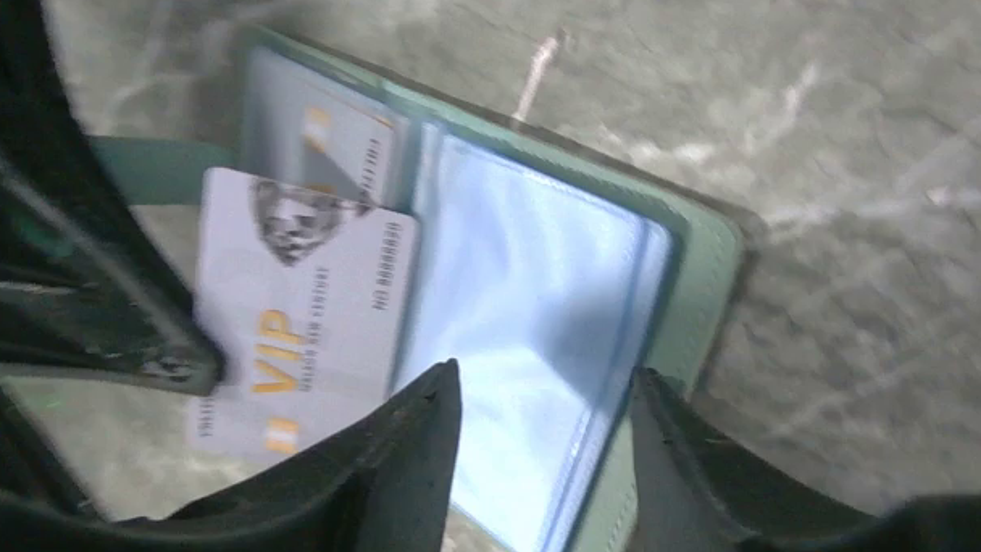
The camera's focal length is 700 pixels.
The pale card at pixel (307, 254) closer than 10 centimetres to the fingertips? Return a boolean. Answer: True
